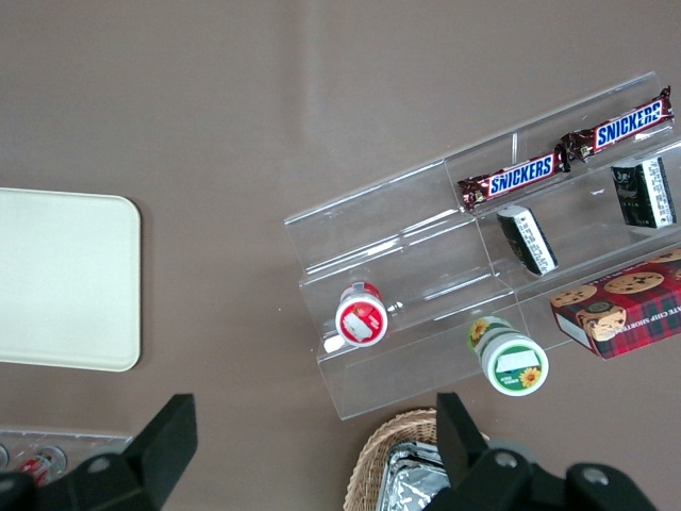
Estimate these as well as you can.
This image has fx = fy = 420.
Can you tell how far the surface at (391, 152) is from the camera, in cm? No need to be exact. 56 cm
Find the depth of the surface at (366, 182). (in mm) 567 mm
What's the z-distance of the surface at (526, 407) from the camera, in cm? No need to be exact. 60 cm
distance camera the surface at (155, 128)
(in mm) 574 mm
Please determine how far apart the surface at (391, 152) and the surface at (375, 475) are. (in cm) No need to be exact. 46 cm
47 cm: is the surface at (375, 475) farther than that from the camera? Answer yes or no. Yes
